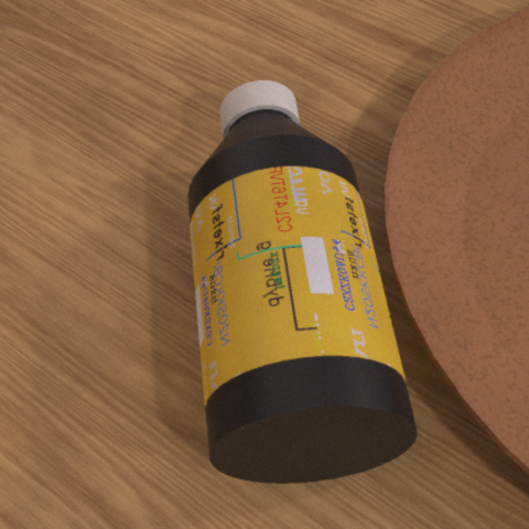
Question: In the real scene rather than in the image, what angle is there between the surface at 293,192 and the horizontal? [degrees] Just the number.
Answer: 6

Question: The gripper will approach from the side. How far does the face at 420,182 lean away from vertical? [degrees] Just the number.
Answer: 65

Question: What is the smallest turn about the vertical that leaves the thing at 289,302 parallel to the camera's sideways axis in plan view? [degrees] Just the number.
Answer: 83

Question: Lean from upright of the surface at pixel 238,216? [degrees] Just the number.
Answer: 60

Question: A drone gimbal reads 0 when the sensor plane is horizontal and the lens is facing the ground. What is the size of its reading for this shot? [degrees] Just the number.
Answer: 34

